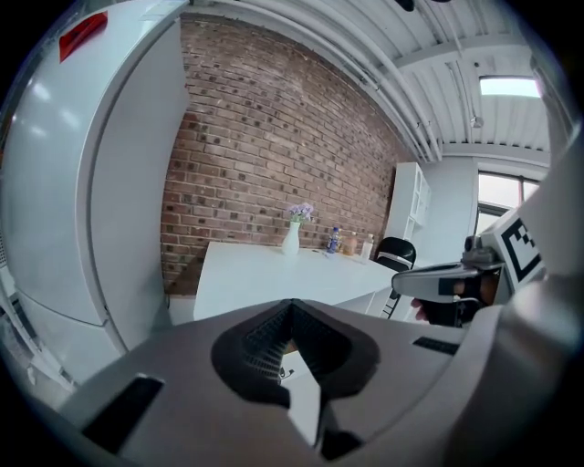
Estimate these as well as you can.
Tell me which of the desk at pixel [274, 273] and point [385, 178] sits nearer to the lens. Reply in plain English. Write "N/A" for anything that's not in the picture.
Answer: When the desk at pixel [274, 273] and point [385, 178] are compared by distance to the camera, the closer is the desk at pixel [274, 273].
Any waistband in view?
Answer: No.
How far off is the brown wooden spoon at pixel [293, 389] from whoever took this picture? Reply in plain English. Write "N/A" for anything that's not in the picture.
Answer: N/A
